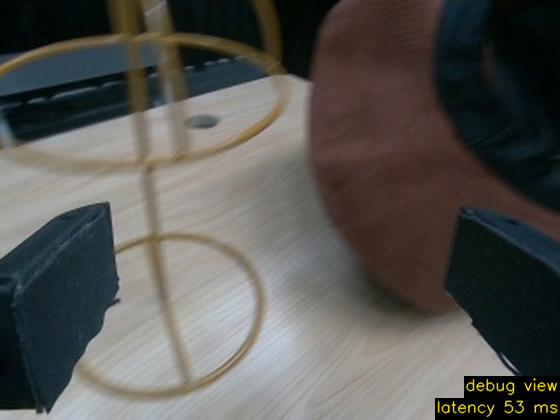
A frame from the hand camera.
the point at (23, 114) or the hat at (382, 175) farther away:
point at (23, 114)
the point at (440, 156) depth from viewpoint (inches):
9.7
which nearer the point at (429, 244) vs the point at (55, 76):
point at (429, 244)
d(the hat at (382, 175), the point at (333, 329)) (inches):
5.0
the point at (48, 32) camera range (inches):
66.5
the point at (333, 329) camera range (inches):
11.8
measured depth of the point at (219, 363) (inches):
10.6
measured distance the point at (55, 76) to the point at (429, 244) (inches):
68.0
